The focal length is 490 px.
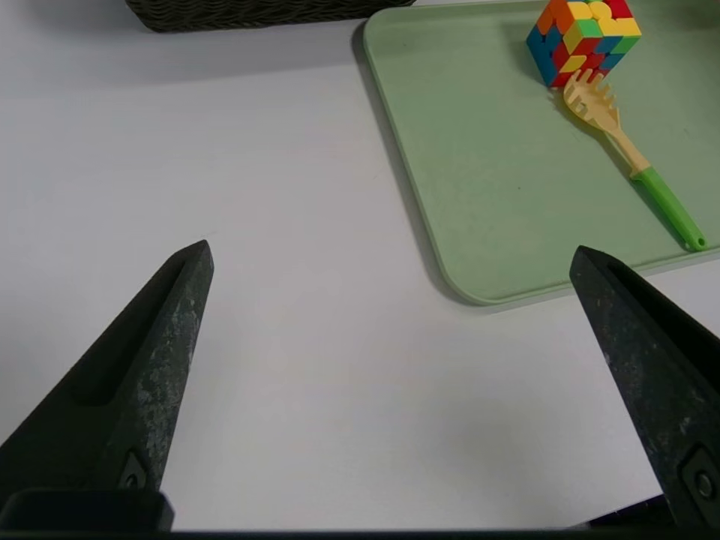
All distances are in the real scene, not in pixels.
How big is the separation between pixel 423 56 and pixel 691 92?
25.6cm

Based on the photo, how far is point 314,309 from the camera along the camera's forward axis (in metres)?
0.31

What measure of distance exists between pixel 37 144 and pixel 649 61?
1.701 ft

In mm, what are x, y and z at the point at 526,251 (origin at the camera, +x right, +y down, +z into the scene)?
(121, -13, 354)

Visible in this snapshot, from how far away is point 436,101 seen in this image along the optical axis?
39.2 centimetres

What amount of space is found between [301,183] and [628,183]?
0.868ft

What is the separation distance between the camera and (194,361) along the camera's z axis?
28.9 centimetres

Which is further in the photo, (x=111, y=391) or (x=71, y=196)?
(x=71, y=196)

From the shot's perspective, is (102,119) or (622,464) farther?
(102,119)

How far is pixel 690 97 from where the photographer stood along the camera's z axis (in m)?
0.45

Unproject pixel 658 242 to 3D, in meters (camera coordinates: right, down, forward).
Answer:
(0.233, -0.021, 0.377)

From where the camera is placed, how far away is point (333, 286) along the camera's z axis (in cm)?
32.1

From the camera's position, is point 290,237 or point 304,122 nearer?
point 290,237

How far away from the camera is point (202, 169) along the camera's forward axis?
0.34m

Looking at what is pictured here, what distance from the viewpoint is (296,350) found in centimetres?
30.2

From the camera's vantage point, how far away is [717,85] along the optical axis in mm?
458

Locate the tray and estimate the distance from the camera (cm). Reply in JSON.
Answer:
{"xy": [472, 187], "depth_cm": 36.7}

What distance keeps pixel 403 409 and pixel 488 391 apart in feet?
0.19
